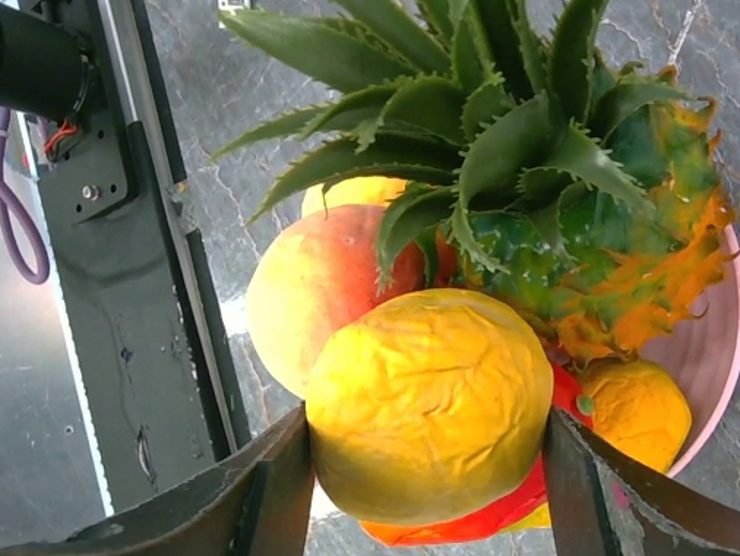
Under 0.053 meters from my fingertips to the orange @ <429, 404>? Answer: yes
